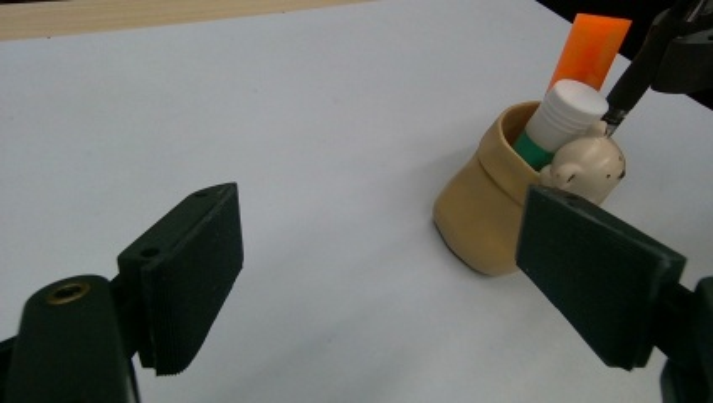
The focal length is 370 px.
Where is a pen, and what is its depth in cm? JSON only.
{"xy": [628, 83], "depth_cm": 16.6}
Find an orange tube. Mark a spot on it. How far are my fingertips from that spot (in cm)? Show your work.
Where the fingertips would meet: at (389, 208), depth ≈ 11.2 cm
Orange tube: at (589, 51), depth ≈ 18.6 cm
Forward = object depth - fingertip depth = 18.6 - 11.2 = 7.4 cm
Right of the fingertips ≈ 10.9 cm
Down from the fingertips ≈ -7.9 cm
Straight-line distance = √(forward² + right² + down²) = √(7.4² + 10.9² + (-7.9)²) = 15.4 cm
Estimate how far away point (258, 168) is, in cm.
24.0
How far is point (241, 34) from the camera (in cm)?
33.3
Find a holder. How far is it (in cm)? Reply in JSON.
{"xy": [480, 202], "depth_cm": 19.9}
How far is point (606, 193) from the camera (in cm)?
15.6
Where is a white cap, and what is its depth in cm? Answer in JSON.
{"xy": [567, 108], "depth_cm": 16.3}
